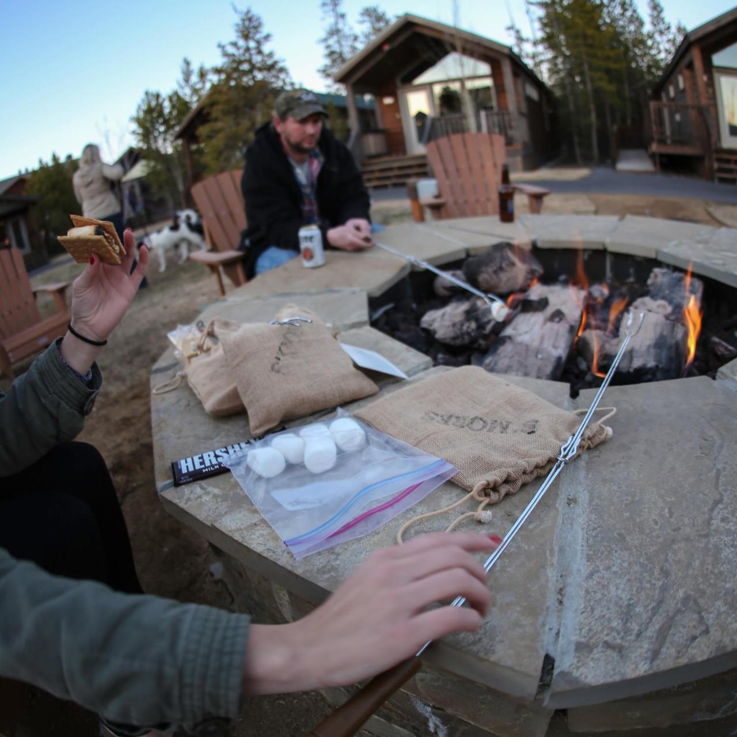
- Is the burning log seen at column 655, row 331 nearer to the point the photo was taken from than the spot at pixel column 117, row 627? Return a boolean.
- False
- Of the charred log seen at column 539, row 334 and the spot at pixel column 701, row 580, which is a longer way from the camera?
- The charred log seen at column 539, row 334.
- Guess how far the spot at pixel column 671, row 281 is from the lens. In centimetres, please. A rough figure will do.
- Approximately 141 cm.
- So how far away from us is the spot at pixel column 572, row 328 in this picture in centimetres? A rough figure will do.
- Approximately 132 cm.
